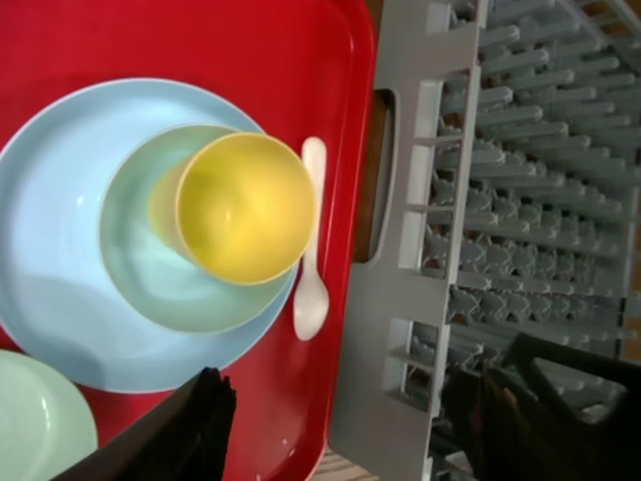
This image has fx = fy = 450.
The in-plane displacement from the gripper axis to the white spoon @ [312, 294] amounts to 32 mm left and 127 mm down.
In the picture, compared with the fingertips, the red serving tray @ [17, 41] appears higher.
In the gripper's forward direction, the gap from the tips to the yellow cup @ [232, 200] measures 202 mm.
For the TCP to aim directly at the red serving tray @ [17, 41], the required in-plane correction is 174 mm left and 59 mm up.
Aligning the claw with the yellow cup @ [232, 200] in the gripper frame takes 79 mm left and 39 mm down.
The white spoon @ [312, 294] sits 353 mm from the camera.
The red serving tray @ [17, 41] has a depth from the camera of 232 mm.
